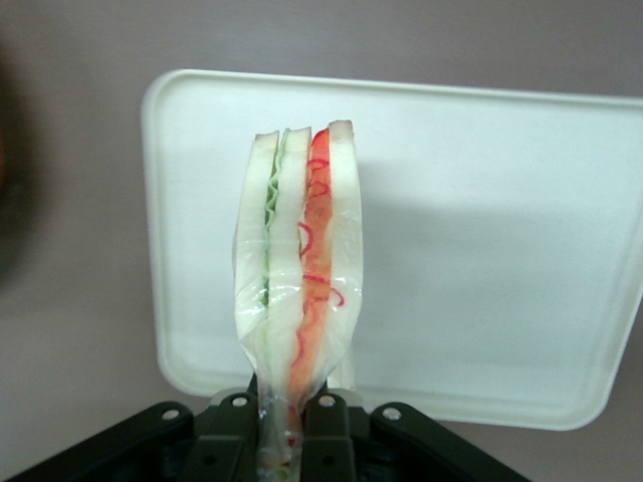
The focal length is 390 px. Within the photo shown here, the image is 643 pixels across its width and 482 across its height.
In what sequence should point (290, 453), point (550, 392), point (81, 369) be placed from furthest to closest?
point (81, 369), point (550, 392), point (290, 453)

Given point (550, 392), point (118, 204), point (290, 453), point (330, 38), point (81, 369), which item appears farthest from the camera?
point (81, 369)

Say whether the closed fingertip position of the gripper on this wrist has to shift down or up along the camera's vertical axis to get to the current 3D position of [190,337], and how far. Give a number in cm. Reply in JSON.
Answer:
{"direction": "down", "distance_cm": 2.8}

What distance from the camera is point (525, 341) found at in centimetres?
32.1

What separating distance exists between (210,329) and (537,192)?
0.932 ft

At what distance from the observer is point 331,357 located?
0.433 ft

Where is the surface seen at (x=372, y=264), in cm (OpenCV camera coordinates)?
(3.8, 1.4, 30.9)

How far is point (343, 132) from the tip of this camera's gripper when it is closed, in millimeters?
111

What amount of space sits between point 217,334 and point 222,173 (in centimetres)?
14.0

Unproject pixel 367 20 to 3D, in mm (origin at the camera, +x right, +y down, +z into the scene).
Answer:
(29, -153, 263)

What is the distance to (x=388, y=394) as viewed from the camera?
343 mm

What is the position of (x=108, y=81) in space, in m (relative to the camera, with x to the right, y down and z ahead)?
(-0.159, -0.121, 0.285)

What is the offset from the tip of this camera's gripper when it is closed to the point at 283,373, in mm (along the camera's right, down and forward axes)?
(-1, -11, -36)

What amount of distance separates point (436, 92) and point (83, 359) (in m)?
0.377

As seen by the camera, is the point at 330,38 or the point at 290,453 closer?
the point at 290,453

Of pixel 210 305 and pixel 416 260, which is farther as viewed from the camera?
pixel 210 305

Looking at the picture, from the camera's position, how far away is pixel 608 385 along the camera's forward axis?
32.8 cm

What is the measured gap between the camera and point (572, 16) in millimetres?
254

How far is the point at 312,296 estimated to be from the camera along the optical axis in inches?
5.46

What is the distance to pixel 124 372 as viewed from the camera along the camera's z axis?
0.357m

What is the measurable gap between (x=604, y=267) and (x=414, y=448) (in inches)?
11.18

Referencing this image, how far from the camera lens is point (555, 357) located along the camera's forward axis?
32.4cm

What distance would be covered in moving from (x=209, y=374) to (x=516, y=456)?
290 mm

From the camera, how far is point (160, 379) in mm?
357

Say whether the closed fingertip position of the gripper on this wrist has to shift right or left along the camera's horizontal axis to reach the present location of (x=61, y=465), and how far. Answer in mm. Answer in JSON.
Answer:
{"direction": "left", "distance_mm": 49}

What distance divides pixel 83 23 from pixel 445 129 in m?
0.268

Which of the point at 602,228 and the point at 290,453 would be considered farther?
the point at 602,228
